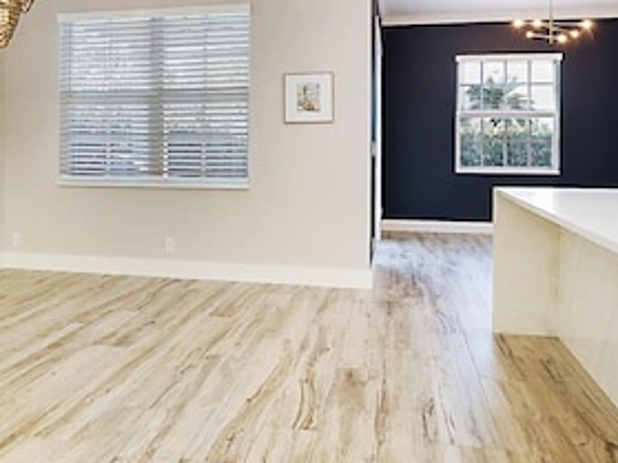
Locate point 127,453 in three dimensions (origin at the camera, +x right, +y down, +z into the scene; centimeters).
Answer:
(-67, 79, 244)

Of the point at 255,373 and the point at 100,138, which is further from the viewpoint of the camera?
the point at 100,138

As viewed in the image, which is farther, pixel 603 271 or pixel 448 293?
pixel 448 293

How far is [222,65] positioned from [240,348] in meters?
2.59

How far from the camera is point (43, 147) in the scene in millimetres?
5547

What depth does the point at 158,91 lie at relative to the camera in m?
5.39

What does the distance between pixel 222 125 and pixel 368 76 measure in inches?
49.6

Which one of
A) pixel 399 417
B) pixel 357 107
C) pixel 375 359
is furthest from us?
pixel 357 107

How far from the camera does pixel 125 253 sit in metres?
5.55

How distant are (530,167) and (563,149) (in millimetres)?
450

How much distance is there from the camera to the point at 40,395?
291 centimetres

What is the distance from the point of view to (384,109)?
877cm

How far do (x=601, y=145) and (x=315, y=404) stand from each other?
6.89 metres

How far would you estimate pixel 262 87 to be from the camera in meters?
5.20

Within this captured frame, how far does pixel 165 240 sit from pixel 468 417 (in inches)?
128

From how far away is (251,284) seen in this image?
5300 mm

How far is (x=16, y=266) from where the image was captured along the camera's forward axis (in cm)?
565

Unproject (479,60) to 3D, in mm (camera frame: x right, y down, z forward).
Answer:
(2202, -2251, 8581)

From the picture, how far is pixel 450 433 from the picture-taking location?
2.75 m

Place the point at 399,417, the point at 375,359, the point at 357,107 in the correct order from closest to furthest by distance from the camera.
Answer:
the point at 399,417, the point at 375,359, the point at 357,107

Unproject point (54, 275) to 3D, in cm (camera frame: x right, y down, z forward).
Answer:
(-216, 37, 541)

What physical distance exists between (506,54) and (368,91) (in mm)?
4181
